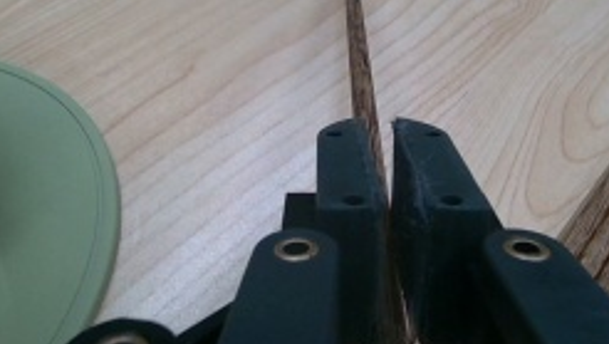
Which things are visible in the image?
Gripper jaws, a round green object, a wood-grain surface, dark brown strips
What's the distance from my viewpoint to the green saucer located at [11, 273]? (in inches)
The green saucer located at [11, 273] appears at a camera distance of 5.9 in.
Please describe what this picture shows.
The picture shows a dark gripper with two jaws above a light wood-grain surface crossed by dark brown strips, with part of a round green object at the left edge.
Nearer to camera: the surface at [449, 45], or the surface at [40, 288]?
Between the surface at [449, 45] and the surface at [40, 288], the lens is nearest to the surface at [40, 288].
